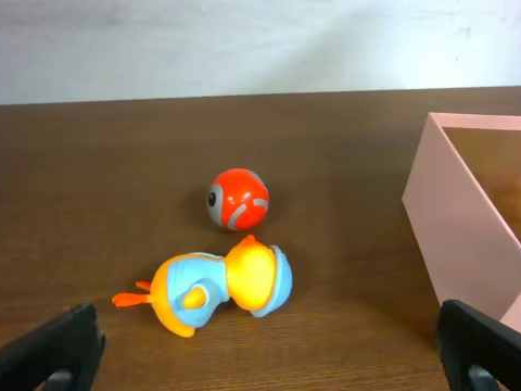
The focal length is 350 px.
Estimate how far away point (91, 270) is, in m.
0.306
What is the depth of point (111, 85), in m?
0.583
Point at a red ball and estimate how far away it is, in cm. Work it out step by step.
Location: (239, 194)
Edges: (207, 199), (268, 199)
Span in the image = 268 - 207 = 61 px
Real span: about 5.5 cm
Depth = focal length * real span / span in the image = 350 * 5.5 / 61 = 31.6 cm
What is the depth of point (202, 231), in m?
0.344
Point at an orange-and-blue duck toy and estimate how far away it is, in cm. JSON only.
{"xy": [200, 278], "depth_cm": 23.7}
